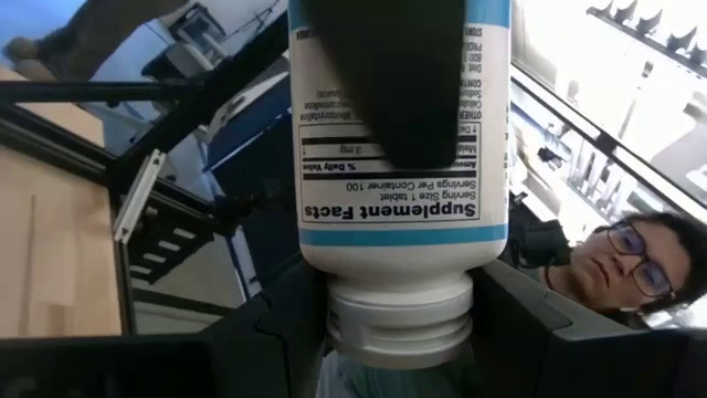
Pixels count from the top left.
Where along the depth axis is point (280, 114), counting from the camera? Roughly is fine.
Depth: 2.7m.

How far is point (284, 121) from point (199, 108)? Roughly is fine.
It comes to 2.2m.

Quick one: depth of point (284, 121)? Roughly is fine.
Roughly 2.7m from the viewpoint.

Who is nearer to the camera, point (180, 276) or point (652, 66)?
Point (180, 276), it seems.

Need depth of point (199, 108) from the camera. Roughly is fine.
About 0.6m from the camera.

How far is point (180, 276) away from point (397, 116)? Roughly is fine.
They're about 2.0m apart.

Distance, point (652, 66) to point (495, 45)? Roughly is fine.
Roughly 3.1m in a straight line.

